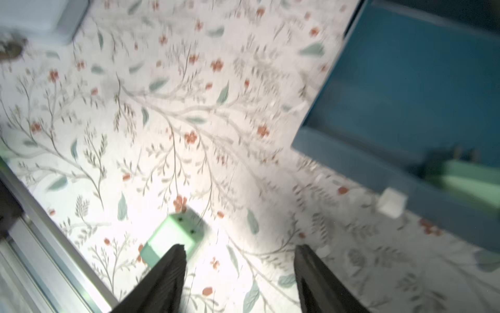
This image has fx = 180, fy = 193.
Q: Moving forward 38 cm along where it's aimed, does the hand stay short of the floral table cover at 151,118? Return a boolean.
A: false
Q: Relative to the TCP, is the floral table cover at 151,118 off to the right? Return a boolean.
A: false
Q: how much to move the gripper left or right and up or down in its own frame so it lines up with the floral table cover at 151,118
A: 12.3 cm to the left, 2.5 cm up
